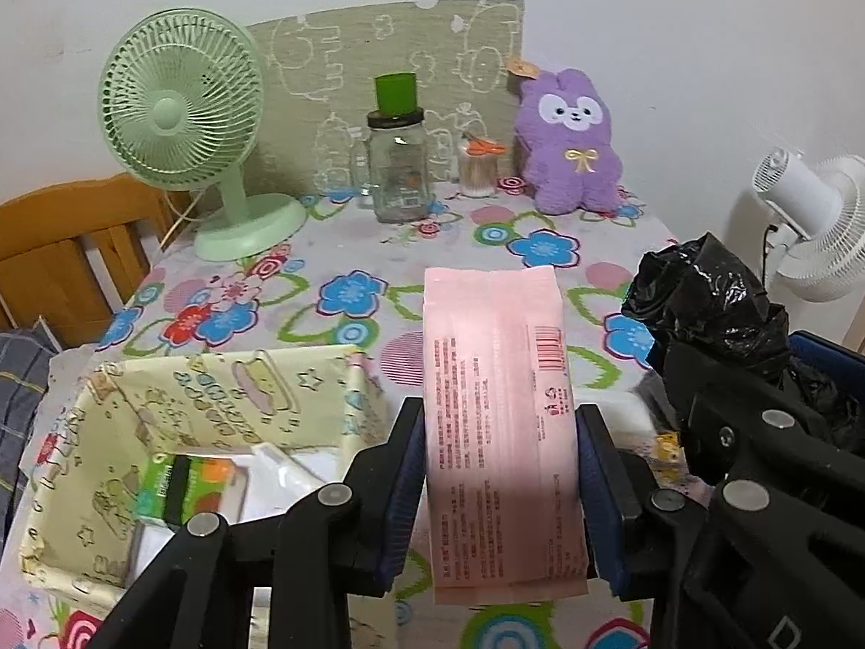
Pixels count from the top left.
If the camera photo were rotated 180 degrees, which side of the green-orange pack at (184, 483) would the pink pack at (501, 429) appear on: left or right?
left

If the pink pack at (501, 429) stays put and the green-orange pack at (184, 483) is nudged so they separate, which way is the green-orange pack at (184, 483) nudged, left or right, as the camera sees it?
left

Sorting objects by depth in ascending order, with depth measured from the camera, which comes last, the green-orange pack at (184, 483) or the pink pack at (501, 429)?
the green-orange pack

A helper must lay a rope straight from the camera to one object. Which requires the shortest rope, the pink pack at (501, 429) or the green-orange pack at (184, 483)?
the pink pack

